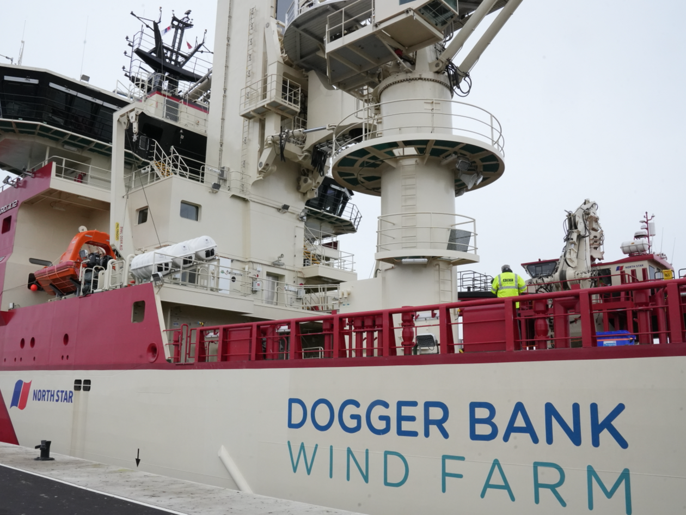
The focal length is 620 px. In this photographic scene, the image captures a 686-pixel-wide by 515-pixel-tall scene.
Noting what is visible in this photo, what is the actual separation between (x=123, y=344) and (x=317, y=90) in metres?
9.39

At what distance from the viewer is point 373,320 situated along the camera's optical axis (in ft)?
32.5

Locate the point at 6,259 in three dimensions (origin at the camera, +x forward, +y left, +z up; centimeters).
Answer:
(1841, 1018, -5)

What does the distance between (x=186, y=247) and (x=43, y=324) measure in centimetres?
584

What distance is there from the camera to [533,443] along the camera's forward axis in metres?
7.59

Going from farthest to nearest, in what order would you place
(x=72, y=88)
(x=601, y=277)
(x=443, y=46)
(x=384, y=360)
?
(x=72, y=88), (x=443, y=46), (x=601, y=277), (x=384, y=360)

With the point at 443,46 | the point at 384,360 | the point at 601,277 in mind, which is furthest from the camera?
the point at 443,46

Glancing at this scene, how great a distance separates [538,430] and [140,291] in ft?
29.4

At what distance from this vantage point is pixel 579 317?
10.3 meters

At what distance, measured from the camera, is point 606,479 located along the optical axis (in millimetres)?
7053

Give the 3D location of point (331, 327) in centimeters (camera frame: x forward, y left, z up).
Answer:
(1042, 20, -118)

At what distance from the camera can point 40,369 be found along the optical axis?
16072 mm

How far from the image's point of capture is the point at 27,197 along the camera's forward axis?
1863 cm

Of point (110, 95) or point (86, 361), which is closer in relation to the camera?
point (86, 361)

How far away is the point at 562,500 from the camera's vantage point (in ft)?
23.8

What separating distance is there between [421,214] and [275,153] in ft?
20.6

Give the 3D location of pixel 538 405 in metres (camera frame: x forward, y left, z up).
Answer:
(7.68, -2.41, -1.82)

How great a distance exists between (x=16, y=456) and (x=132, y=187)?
8.09 m

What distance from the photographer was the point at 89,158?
21534 mm

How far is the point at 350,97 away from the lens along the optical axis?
18105 mm

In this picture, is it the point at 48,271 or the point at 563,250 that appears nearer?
the point at 563,250

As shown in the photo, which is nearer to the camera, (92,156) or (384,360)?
(384,360)

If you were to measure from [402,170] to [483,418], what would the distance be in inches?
271
